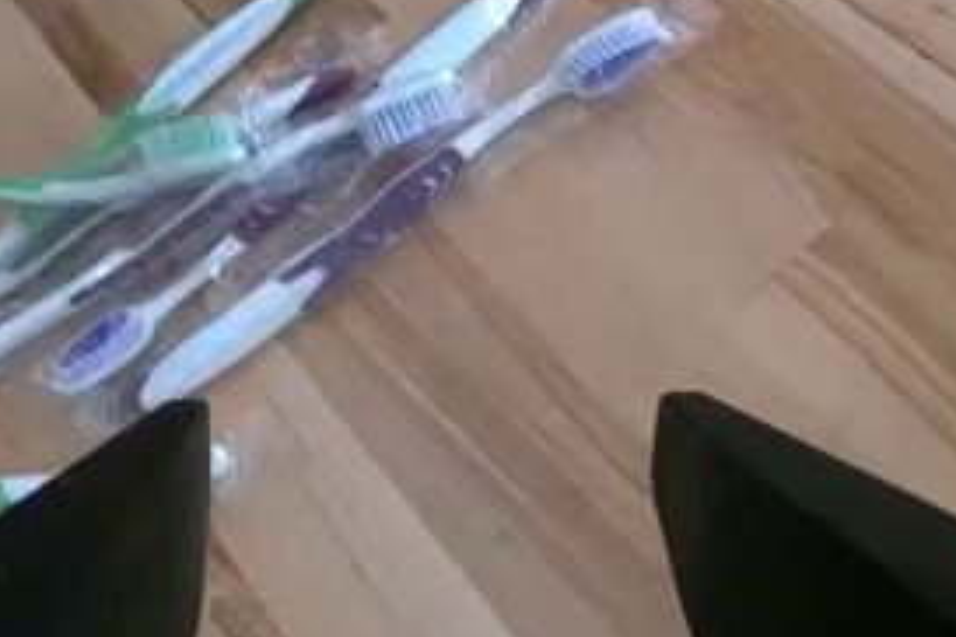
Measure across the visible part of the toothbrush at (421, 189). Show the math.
Actual size ~ 17.8 cm
Edges: (134, 395), (661, 18)
Size in pixels = sqrt((661 - 134)**2 + (395 - 18)**2) = 648 px
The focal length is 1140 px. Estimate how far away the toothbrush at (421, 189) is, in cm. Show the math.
Depth = focal length * actual size / size in pixels = 1140 * 17.8 / 648 = 31.3 cm
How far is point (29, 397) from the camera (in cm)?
32.7
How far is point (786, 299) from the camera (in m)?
0.276
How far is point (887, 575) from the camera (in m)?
0.069
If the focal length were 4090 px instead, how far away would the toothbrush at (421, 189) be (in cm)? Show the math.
Depth = focal length * actual size / size in pixels = 4090 * 17.8 / 648 = 112.3 cm
